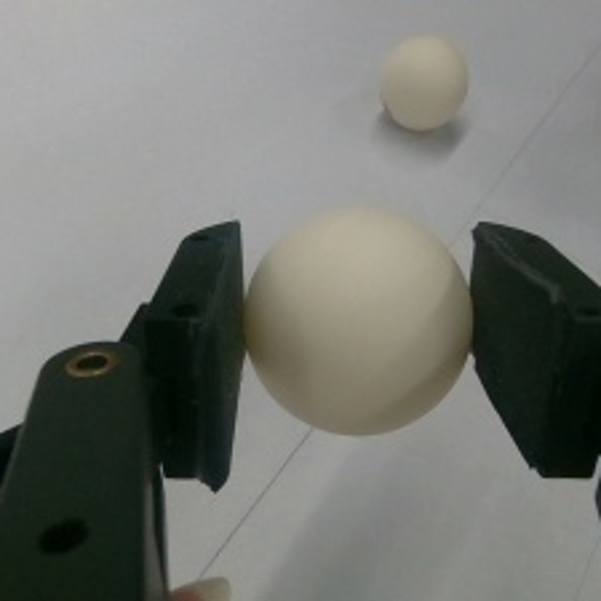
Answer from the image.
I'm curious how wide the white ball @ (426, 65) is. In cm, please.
I'd estimate 3.6 centimetres.

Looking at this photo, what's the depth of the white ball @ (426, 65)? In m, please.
0.245 metres.

